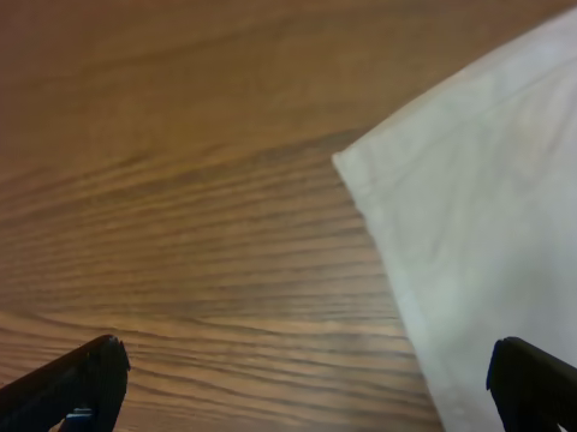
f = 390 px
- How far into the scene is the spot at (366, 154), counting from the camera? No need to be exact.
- 0.24 meters.
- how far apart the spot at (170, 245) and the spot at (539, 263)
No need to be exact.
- 0.22 meters.
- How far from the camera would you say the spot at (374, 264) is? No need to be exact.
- 0.22 meters.
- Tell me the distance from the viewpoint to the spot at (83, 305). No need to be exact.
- 0.28 meters.
